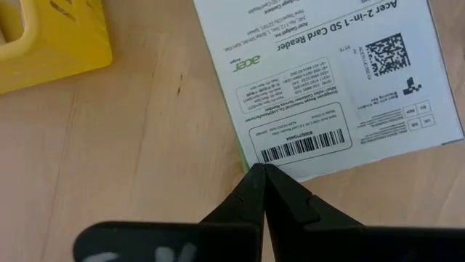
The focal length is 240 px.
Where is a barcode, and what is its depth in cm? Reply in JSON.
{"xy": [331, 138], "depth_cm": 9.7}
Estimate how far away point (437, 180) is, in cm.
11.0
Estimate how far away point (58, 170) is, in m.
0.14
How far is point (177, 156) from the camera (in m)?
0.13
